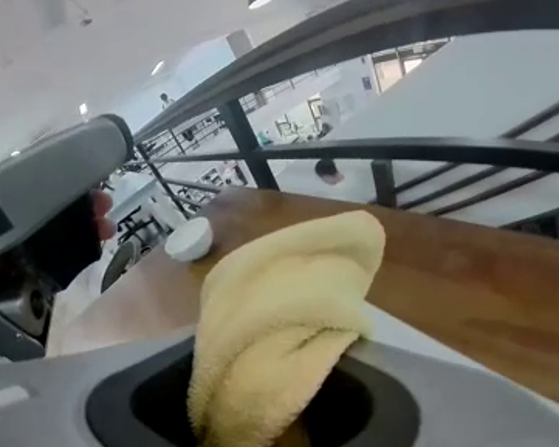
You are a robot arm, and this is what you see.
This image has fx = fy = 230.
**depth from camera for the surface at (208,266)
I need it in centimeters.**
41.4 centimeters

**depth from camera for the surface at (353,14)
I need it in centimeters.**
23.3 centimeters

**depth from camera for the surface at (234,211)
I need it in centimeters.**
53.6 centimeters

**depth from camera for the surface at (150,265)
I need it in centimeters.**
49.6 centimeters

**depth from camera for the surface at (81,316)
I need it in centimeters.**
43.0 centimeters

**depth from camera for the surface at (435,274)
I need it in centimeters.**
24.2 centimeters

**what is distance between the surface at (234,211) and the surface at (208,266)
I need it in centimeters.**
16.5 centimeters

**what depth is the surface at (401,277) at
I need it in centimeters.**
25.9 centimeters

